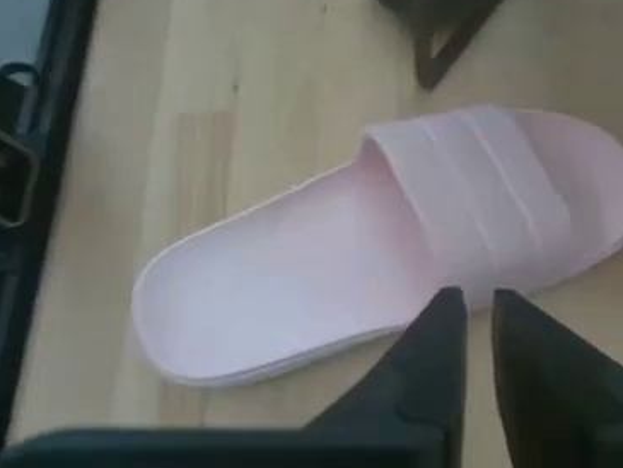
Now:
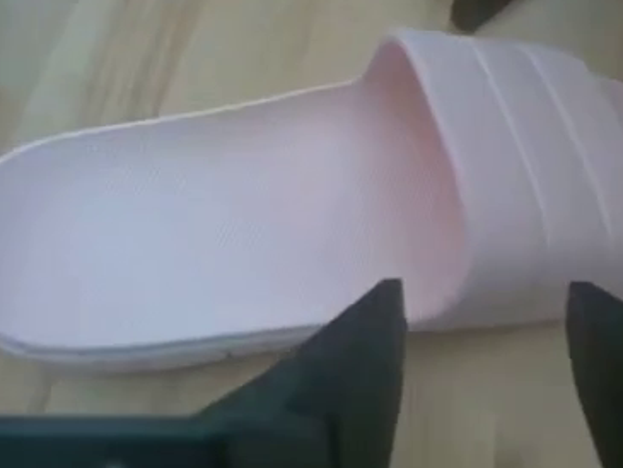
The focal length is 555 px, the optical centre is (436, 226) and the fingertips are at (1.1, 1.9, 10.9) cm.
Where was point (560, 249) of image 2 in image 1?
[502, 264]
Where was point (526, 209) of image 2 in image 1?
[474, 241]
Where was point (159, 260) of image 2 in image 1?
[258, 313]
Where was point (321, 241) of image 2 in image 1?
[355, 278]
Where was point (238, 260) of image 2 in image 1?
[305, 302]
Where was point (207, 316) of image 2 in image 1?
[295, 344]
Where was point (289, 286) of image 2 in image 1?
[341, 311]
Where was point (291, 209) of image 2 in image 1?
[331, 261]
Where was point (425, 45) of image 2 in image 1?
[391, 135]
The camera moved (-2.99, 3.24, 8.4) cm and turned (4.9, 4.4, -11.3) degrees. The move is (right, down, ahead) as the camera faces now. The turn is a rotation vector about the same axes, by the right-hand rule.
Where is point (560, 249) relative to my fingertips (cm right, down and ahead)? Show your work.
In image 1: (502, 264)
Lens distortion: small
Corrected for the turn = (502, 264) rotated by (-4.9, -4.4, 11.3) degrees = (446, 320)
Disparity in x = 446 - 560 = -114 px
Pixels from centre = 446 - 436 = 10 px
Depth = (focal length × move right - pixels from centre × move ahead) / disparity = (555 × (-2.99) - 10 × 8.4) / (-114) = (-1659.45 - 84) / (-114) = -1743.45 / (-114) = 15.3 cm
Right of the camera = (x - centre x) × depth / focal length = (560 - 436) × 15.3 / 555 = 3.4 cm
Down from the camera = (y - centre y) × depth / focal length = (249 - 226) × 15.3 / 555 = 0.6 cm
From the fingertips = (right, down, depth) - fingertips = (3.4, 0.6, 15.3) - (1.1, 1.9, 10.9) = (2.3, -1.3, 4.4) cm
Between the fingers? no
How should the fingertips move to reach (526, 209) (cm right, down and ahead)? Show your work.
In image 1: (474, 241)
Lens distortion: small
Corrected for the turn = (474, 241) rotated by (-4.9, -4.4, 11.3) degrees = (423, 291)
Disparity in x = 423 - 526 = -103 px
Pixels from centre = 423 - 436 = -13 px
Depth = (focal length × move right - pixels from centre × move ahead) / disparity = (555 × (-2.99) - (-13) × 8.4) / (-103) = (-1659.45 - (-109.2)) / (-103) = -1550.25 / (-103) = 15.1 cm
Right of the camera = (x - centre x) × depth / focal length = (526 - 436) × 15.1 / 555 = 2.4 cm
Down from the camera = (y - centre y) × depth / focal length = (209 - 226) × 15.1 / 555 = -0.5 cm
From the fingertips = (right, down, depth) - fingertips = (2.4, -0.5, 15.1) - (1.1, 1.9, 10.9) = (1.3, -2.4, 4.2) cm
Between the fingers? no
